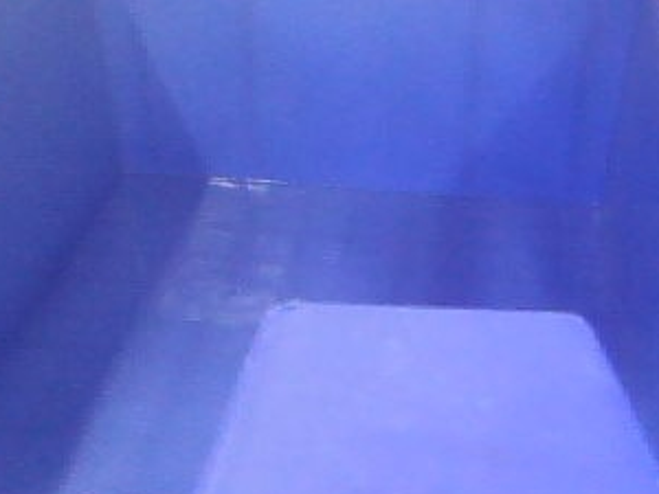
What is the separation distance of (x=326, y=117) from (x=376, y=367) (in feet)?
1.89

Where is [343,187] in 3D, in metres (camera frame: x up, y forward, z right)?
(0.037, 0.686, 0.009)

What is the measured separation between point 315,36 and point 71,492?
0.996 ft

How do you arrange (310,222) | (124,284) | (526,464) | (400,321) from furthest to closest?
1. (310,222)
2. (124,284)
3. (400,321)
4. (526,464)

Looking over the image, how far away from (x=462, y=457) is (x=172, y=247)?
0.56 m

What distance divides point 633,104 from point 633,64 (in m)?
0.03

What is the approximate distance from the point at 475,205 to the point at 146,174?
0.680 ft

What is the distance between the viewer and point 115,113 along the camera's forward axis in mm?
678

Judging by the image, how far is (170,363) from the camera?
1.797 feet

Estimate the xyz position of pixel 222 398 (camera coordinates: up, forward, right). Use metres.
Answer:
(-0.073, 0.527, -0.051)

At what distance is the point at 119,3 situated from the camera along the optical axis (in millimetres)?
649

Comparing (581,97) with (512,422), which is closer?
(512,422)

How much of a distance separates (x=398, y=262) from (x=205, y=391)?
0.14 meters

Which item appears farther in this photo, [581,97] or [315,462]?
[581,97]

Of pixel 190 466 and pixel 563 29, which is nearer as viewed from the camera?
pixel 190 466

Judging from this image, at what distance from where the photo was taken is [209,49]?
660 mm

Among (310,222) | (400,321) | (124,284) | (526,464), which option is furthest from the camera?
(310,222)

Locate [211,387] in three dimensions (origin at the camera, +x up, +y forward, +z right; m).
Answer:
(-0.068, 0.532, -0.056)

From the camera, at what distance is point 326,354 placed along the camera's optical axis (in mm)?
106

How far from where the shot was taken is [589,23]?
0.62m

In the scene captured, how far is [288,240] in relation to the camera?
0.64 m

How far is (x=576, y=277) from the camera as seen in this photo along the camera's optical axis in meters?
0.60

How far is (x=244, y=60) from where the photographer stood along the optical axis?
660mm
